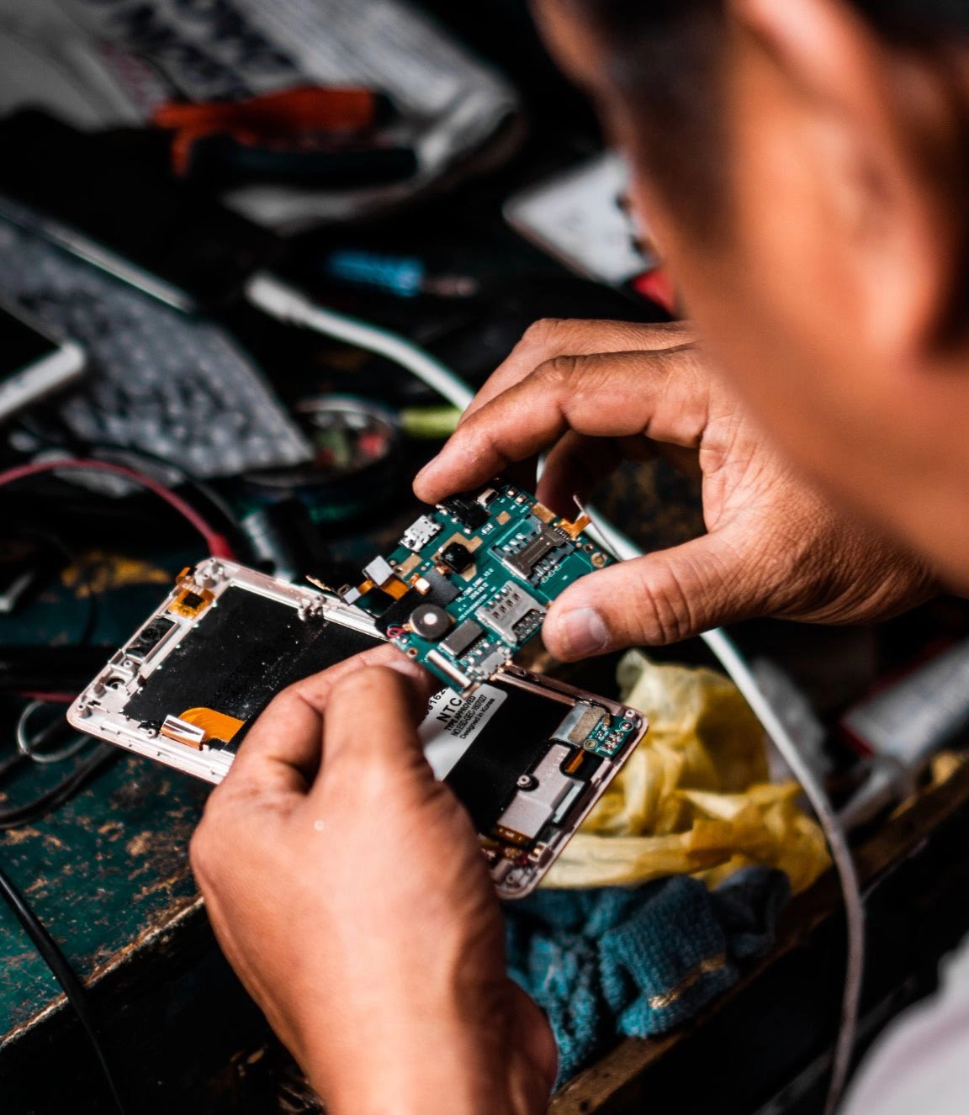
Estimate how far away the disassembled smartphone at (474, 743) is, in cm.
62.5
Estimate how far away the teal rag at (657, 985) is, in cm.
66.0
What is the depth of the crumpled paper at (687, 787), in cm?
71.2
